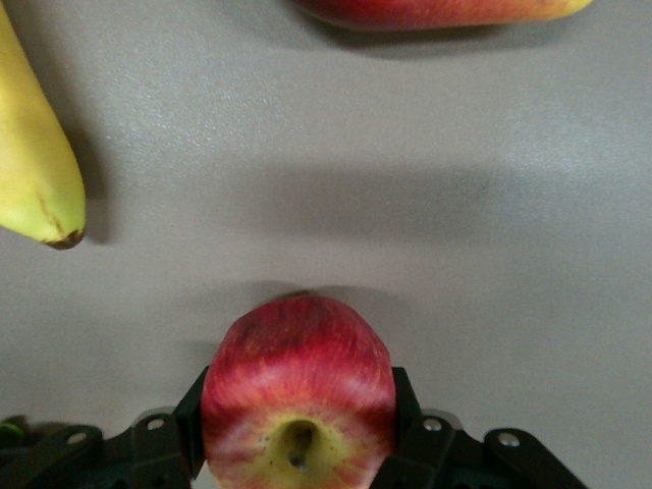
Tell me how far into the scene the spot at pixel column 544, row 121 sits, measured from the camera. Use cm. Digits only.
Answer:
16.5
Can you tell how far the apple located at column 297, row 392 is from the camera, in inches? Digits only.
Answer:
4.4
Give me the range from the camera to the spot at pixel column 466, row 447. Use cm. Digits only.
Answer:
10.9
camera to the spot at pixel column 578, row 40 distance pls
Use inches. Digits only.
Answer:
6.2
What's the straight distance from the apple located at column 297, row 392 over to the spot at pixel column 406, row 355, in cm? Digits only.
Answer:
8.7
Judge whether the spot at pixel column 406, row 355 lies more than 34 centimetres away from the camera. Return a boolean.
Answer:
false
